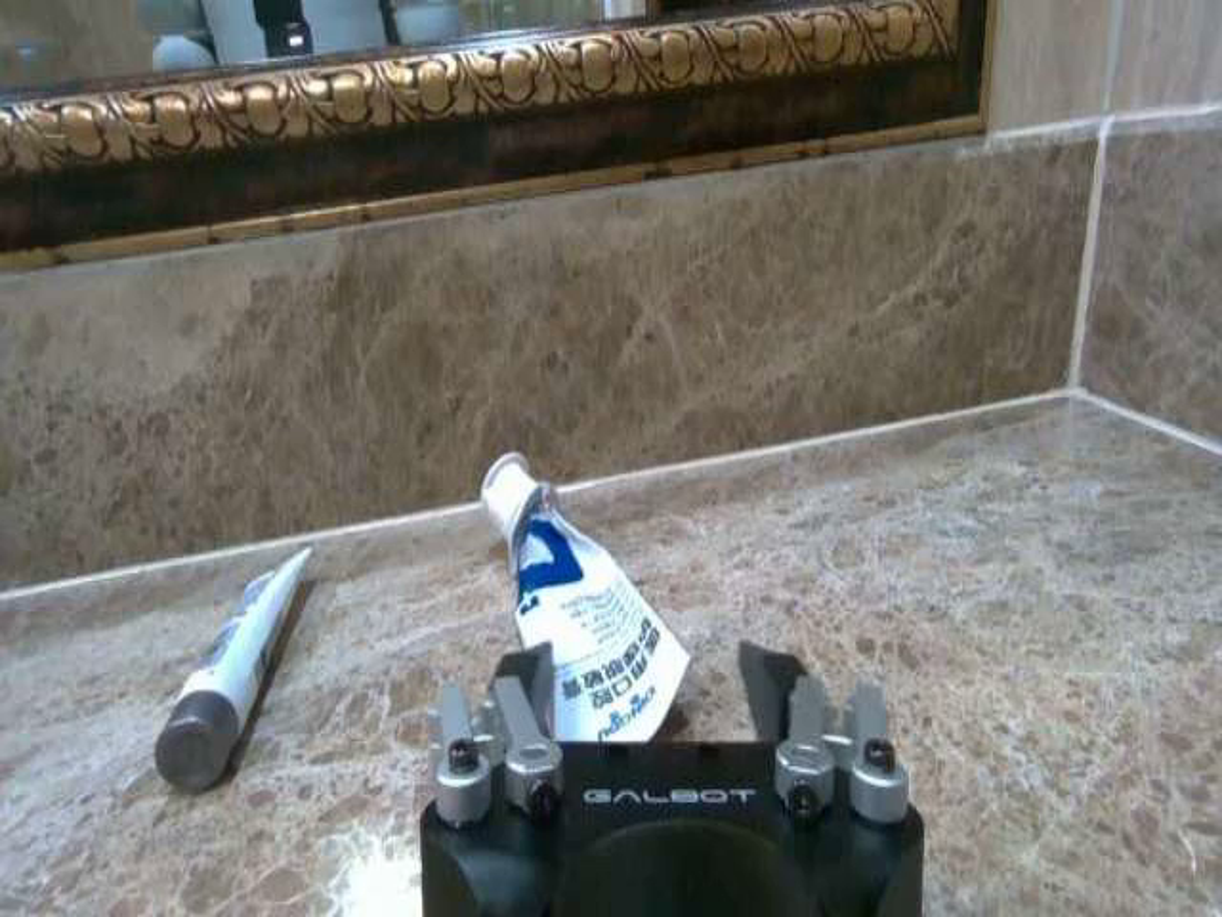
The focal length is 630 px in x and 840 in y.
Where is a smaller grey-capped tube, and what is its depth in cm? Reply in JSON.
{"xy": [230, 669], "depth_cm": 22.4}
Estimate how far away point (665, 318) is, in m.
0.353
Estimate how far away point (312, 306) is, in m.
0.323
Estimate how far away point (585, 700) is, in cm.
21.6
